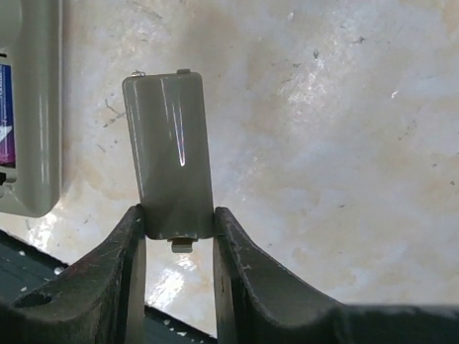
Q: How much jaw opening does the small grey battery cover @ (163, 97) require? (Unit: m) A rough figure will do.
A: 0.02m
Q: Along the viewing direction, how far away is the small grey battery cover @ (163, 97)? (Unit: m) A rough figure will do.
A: 0.13m
